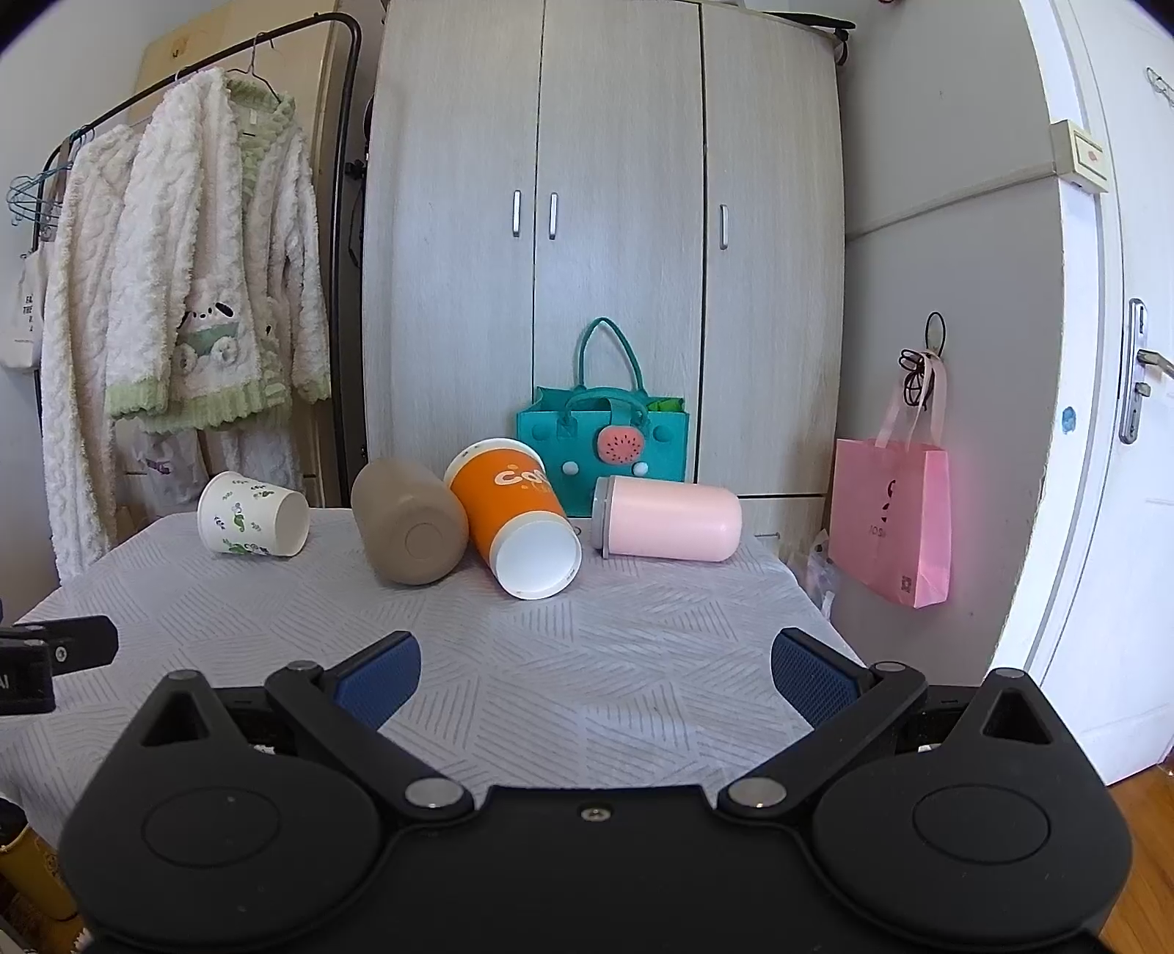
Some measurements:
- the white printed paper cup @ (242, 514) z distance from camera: 359 millimeters
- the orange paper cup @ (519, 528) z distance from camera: 338 millimeters
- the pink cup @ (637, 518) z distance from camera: 407 millimeters
